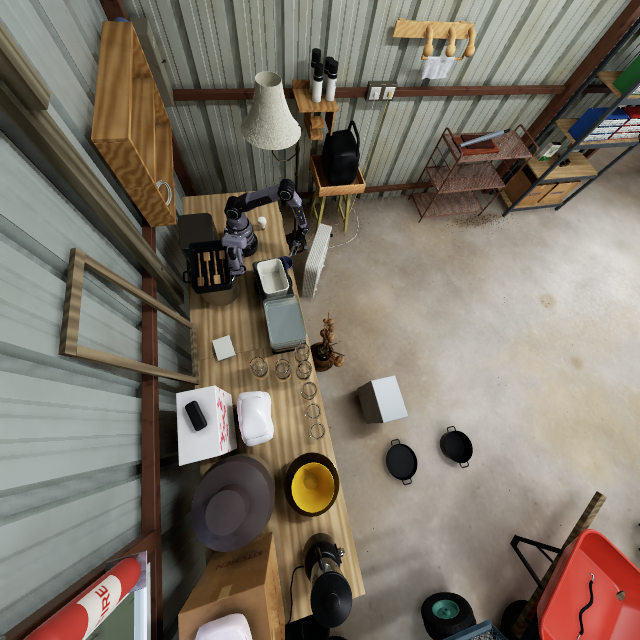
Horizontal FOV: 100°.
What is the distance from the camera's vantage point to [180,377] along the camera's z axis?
4.281 ft

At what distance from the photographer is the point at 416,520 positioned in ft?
6.91

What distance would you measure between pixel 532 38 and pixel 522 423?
10.593 feet

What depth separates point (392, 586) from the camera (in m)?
1.94

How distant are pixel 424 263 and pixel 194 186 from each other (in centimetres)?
256.0

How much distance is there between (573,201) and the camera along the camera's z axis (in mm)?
3743

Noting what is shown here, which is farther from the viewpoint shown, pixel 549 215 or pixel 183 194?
pixel 549 215

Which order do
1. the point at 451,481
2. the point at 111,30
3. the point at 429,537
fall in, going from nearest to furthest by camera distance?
the point at 111,30 → the point at 429,537 → the point at 451,481

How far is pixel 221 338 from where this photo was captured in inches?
61.92

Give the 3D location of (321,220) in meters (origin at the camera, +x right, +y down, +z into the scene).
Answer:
(0.018, -1.164, 3.122)

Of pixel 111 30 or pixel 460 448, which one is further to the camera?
pixel 460 448

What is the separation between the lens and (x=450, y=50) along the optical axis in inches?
74.83

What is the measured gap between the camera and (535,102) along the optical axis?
2634mm

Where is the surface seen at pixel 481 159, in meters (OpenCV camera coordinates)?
(1.546, -1.537, 2.554)

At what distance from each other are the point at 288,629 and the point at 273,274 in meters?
2.07

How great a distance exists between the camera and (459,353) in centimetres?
268.2

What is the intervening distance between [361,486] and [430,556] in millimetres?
691

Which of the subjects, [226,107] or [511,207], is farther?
[511,207]

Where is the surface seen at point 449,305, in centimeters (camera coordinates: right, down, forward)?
(139.8, -15.7, 288.0)

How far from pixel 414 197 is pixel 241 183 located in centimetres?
205.0

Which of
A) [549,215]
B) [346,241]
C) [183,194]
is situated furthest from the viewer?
[549,215]

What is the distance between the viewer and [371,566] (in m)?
1.97

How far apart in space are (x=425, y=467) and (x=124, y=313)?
7.943ft
